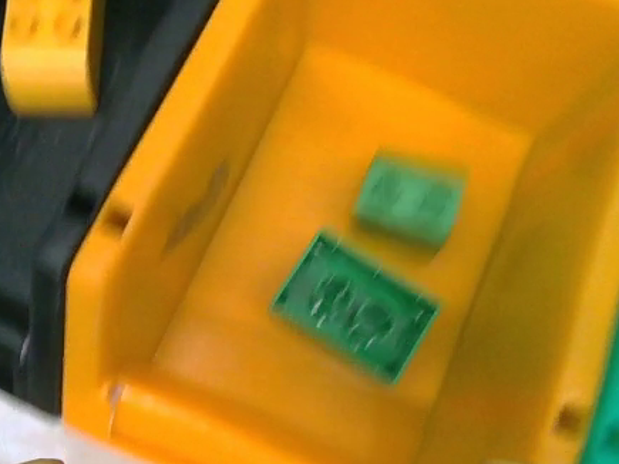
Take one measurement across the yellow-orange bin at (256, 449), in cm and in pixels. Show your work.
Physical span ≈ 11.9 cm
Edge pixels: (163, 105), (613, 320)
Span in pixels = √((613 − 163)² + (320 − 105)²) = 499 px
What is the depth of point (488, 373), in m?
0.164
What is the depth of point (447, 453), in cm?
16.9
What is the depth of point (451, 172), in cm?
21.8
